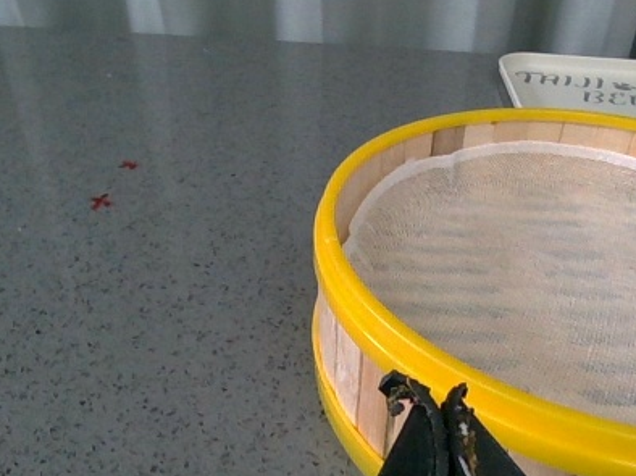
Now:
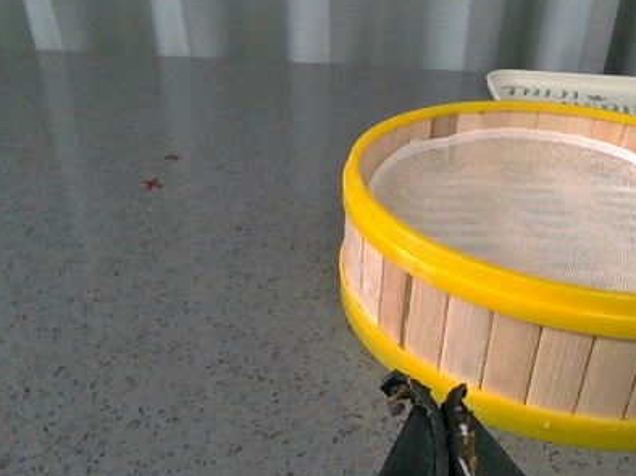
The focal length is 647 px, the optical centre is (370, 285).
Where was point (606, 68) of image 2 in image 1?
[633, 48]
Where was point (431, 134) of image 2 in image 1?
[432, 151]
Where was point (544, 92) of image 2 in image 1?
[564, 80]
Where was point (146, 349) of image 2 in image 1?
[58, 448]
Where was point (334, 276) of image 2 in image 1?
[308, 334]
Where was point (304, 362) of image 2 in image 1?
[260, 468]
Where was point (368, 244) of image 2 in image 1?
[342, 327]
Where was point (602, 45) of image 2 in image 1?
[630, 25]
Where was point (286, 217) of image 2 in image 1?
[256, 247]
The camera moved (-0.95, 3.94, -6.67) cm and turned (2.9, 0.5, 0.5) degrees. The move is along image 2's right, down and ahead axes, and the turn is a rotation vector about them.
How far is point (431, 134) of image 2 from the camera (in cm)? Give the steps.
Match in image 1: (432, 151)
Lens distortion: small
Without the rotation = (432, 151) rotated by (-2.9, -0.5, -0.5) degrees = (425, 184)
Parallax in y = 184 - 134 = 50 px
Pixels from centre = 184 - 285 = -101 px
Depth = (focal length × move down - pixels from centre × move ahead) / parallax = (647 × 3.94 - (-101) × (-6.67)) / 50 = (2549.18 - 673.67) / 50 = 1875.51 / 50 = 37.5 cm
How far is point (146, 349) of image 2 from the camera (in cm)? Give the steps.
Match in image 1: (58, 448)
Lens distortion: small
Without the rotation = (58, 448) rotated by (-2.9, -0.5, -0.5) degrees = (48, 487)
Parallax in y = 487 - 349 = 138 px
Pixels from centre = 487 - 285 = 202 px
Depth = (focal length × move down - pixels from centre × move ahead) / parallax = (647 × 3.94 - 202 × (-6.67)) / 138 = (2549.18 - (-1347.34)) / 138 = 3896.52 / 138 = 28.2 cm
